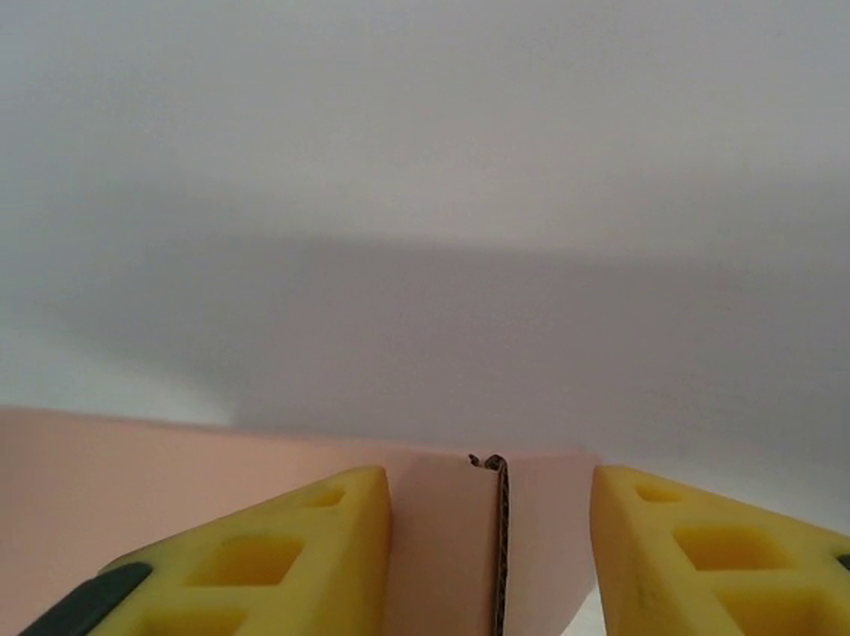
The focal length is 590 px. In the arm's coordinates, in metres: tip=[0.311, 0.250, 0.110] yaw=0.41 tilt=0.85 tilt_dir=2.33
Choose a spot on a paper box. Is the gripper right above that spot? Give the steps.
Paper box: at (445, 554)
Spot straight below the gripper: (489, 497)
Gap right in the picture: about -0.006 m
Gap up in the picture: about -0.008 m
Picture right, in the arm's axes = (cos(yaw), sin(yaw)) = (cos(0.41), sin(0.41)) = (0.917, 0.399)
Picture up, in the arm's axes = (-sin(yaw), cos(yaw)) = (-0.399, 0.917)
Move = gap right * picture right + gap up * picture up = -0.006 * (0.917, 0.399) + (-0.008) * (-0.399, 0.917) = (-0.002, -0.010) m
Target = tip + move = (0.311, 0.250) + (-0.002, -0.010) = (0.309, 0.240) m
Distance to move = sqrt((-0.002)^2 + (-0.010)^2) = 0.010 m
Lined up (within 0.02 m)? 0.010 < 0.02, so yes
